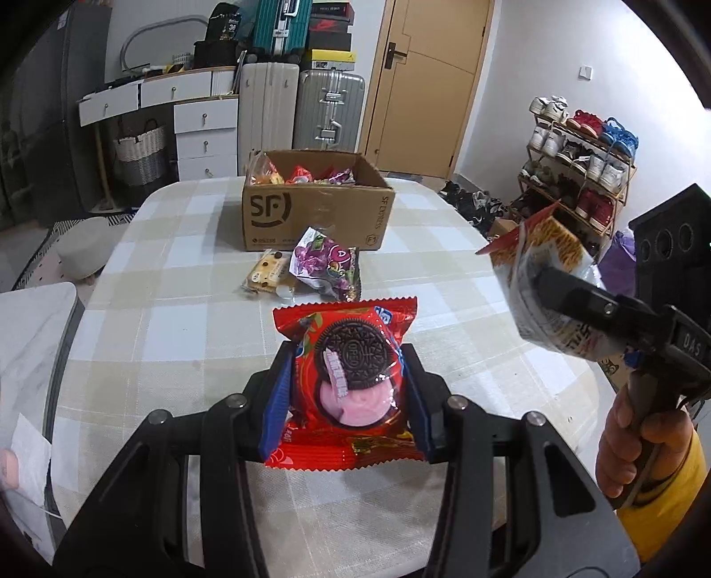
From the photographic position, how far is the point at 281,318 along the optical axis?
0.125 m

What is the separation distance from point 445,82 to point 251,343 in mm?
2717

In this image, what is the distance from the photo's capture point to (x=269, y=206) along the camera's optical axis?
376 millimetres

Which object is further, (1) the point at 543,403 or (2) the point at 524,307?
(1) the point at 543,403

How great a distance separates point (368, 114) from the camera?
2001 millimetres

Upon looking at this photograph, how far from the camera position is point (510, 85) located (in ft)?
5.653

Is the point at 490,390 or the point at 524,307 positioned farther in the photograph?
the point at 490,390

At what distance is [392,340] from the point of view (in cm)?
10.4

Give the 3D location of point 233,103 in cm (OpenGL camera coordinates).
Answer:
(-66.1, 101.7, -124.1)

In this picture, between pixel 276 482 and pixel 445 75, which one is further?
pixel 445 75

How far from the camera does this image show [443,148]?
2.444 m

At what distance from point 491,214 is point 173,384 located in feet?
7.519

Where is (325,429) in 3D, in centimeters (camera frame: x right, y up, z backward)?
(-0.8, -5.6, -9.1)

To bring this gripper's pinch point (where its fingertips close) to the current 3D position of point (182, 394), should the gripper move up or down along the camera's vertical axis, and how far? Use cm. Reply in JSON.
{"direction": "down", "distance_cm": 8.6}

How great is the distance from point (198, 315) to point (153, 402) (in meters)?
0.129

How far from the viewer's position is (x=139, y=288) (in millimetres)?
317

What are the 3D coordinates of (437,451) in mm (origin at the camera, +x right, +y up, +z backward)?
(26, -51, -66)

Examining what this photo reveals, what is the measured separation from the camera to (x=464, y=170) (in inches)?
103.29

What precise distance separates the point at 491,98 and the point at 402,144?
1.106 m

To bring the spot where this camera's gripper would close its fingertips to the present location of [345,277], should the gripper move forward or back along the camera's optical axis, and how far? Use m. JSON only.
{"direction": "forward", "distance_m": 0.221}

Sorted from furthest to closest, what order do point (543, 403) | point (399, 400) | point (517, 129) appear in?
1. point (517, 129)
2. point (543, 403)
3. point (399, 400)

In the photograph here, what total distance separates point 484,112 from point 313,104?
6.215 ft

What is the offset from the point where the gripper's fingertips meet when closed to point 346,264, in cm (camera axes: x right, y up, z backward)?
(-0.1, 5.5, -22.8)

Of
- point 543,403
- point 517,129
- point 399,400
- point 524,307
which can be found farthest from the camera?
point 517,129

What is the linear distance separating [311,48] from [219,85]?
1.980ft

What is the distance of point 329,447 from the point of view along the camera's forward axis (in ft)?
0.312

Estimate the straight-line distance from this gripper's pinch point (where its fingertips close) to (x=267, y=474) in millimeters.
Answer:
171
